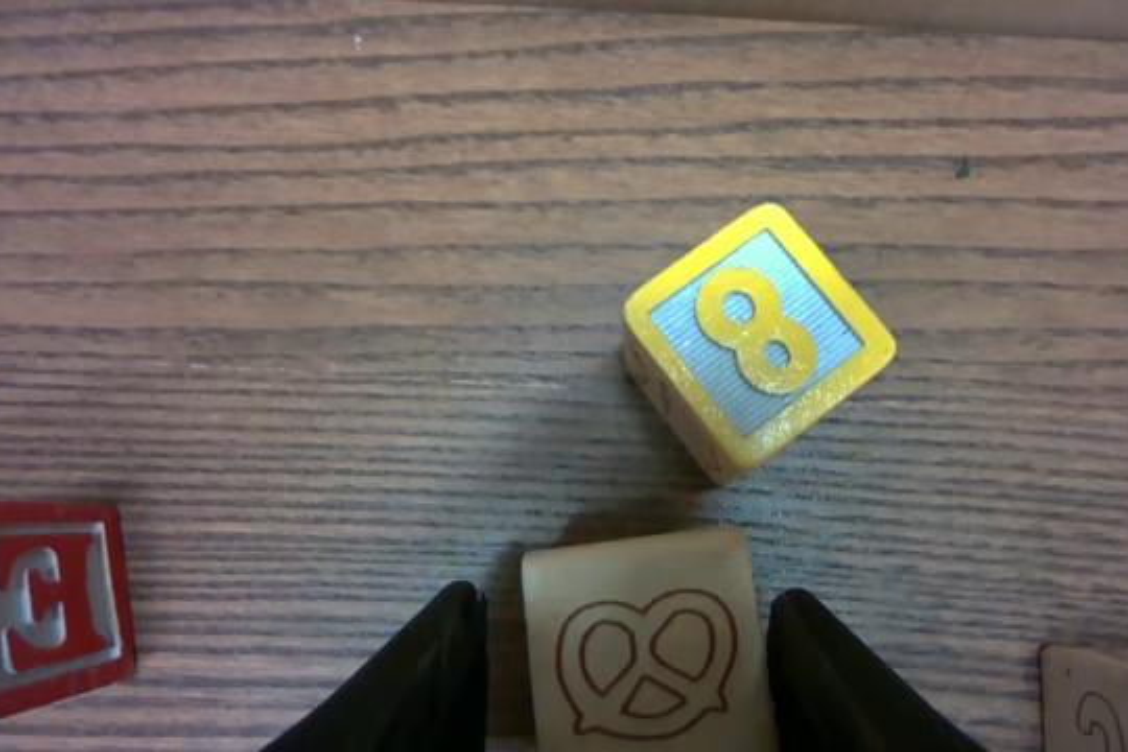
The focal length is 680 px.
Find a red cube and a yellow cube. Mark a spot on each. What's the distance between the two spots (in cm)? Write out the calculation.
Red cube: pixel (59, 648), depth ≈ 10.0 cm
Yellow cube: pixel (757, 337), depth ≈ 9.4 cm
Gap in the image plane ≈ 11.2 cm
Depth gap = 10.0 - 9.4 = 0.6 cm
Distance = √(gap in the image plane² + depth gap²) = √(11.2² + 0.6²) = 11.2 cm
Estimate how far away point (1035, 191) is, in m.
0.135
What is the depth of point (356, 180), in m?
0.134
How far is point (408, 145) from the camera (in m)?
0.136
